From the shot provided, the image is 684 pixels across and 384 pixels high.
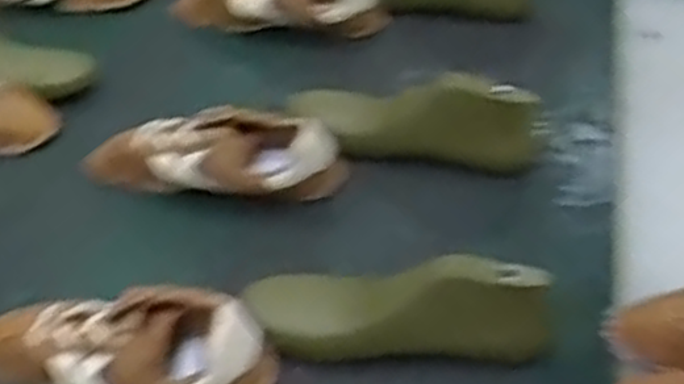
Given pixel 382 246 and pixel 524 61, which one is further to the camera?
pixel 524 61

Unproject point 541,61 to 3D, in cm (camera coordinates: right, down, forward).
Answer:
(21.7, -14.3, 108.7)

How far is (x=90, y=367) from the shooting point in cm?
71.8

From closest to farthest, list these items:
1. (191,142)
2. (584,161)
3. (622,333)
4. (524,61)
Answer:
1. (622,333)
2. (191,142)
3. (584,161)
4. (524,61)

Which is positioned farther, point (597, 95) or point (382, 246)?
point (597, 95)

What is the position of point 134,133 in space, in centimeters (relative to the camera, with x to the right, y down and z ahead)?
(-19.6, -5.5, 92.3)

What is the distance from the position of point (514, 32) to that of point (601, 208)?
259mm

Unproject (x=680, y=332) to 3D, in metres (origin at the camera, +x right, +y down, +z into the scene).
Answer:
(0.236, 0.098, 0.703)

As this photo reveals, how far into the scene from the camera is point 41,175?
38.19 inches

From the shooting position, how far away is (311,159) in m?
0.88

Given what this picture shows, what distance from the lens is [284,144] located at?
0.91 m

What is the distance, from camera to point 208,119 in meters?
0.89

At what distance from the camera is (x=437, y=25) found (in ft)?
3.65

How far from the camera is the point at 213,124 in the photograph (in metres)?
0.89

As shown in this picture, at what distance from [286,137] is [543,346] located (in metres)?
0.30

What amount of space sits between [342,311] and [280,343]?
0.184ft

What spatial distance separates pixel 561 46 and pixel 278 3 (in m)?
0.31

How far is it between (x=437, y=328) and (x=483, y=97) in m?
0.26

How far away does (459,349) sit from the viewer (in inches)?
29.43

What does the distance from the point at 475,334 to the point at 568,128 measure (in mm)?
357

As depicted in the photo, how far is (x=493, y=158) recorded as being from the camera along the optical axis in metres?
0.94

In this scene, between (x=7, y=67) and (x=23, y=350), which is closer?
(x=23, y=350)

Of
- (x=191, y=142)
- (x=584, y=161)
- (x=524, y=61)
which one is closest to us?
(x=191, y=142)
